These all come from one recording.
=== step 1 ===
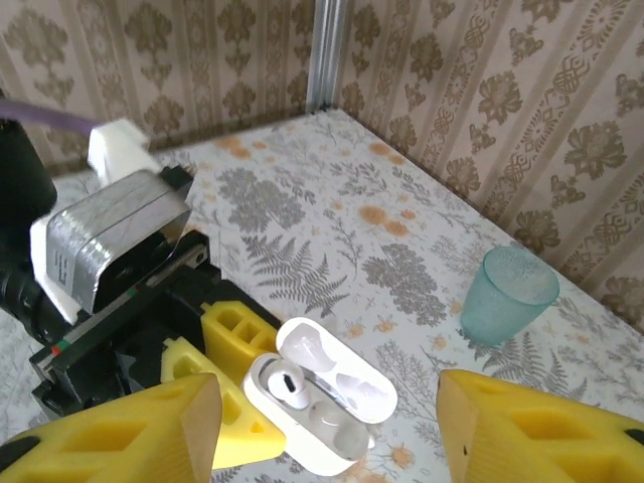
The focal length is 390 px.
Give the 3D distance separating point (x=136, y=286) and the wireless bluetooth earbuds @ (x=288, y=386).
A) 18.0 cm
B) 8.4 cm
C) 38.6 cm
B
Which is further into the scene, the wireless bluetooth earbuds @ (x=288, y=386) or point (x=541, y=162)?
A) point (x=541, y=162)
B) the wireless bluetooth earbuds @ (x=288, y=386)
A
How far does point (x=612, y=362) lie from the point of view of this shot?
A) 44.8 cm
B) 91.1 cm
A
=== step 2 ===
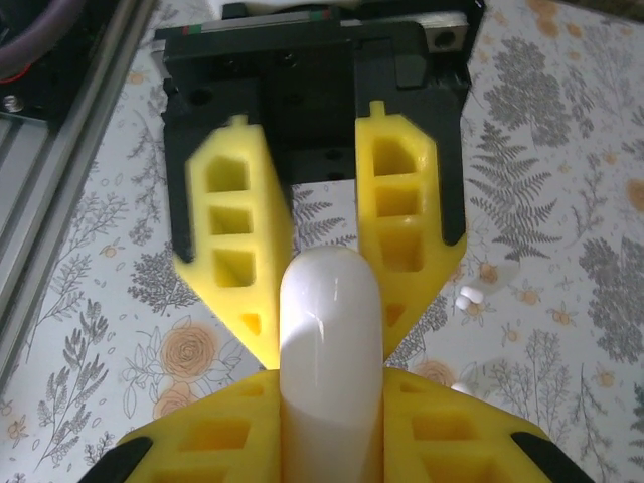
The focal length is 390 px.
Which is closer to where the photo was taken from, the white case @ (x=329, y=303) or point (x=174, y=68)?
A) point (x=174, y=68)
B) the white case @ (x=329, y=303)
B
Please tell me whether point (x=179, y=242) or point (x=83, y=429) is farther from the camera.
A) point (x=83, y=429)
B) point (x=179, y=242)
A
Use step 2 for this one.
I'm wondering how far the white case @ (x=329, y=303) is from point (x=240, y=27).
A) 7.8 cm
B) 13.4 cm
A
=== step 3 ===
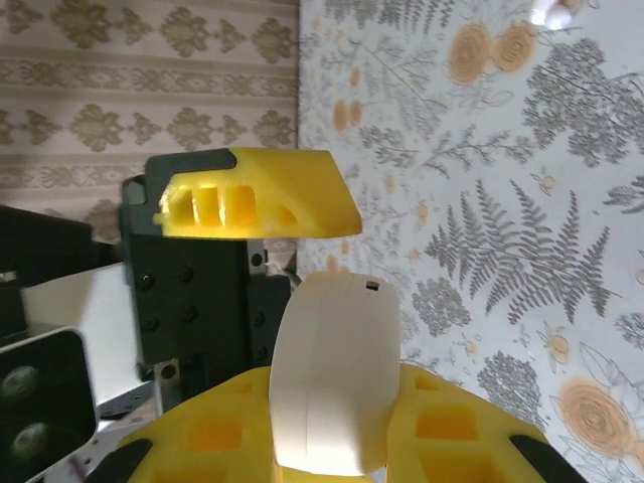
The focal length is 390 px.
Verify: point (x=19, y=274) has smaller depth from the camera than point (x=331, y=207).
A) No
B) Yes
A
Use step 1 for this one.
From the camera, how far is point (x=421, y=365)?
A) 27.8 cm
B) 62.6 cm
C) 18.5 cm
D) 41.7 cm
D
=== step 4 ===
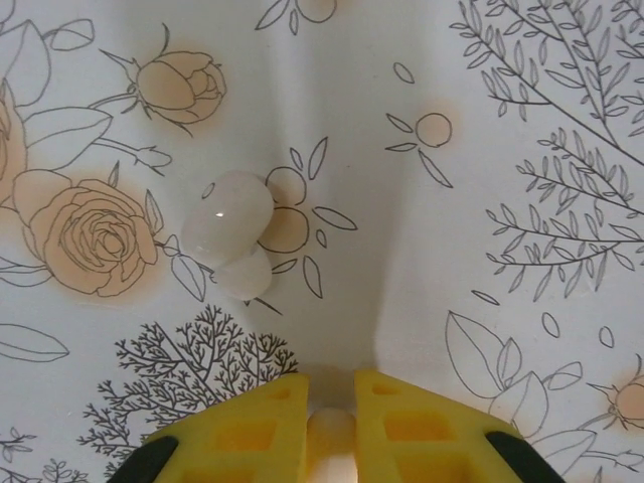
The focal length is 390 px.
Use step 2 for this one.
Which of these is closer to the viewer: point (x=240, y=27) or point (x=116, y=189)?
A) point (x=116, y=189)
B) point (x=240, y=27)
B
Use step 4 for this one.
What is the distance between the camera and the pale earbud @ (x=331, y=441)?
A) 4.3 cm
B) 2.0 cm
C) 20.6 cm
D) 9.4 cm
D
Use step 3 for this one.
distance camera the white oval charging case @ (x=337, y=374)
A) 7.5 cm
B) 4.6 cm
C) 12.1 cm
A
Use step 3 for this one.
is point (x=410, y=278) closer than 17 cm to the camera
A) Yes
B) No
B
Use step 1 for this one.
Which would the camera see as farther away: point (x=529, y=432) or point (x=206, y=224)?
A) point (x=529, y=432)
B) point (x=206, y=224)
B
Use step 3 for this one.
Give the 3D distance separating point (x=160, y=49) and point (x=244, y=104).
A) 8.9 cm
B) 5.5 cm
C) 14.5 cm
C
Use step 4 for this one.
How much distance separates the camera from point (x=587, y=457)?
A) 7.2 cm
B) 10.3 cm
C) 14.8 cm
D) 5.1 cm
B
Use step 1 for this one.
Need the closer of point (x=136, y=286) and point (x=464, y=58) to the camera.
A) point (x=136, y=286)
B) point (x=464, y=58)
A
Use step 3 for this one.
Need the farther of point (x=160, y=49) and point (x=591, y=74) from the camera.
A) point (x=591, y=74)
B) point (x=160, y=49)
B
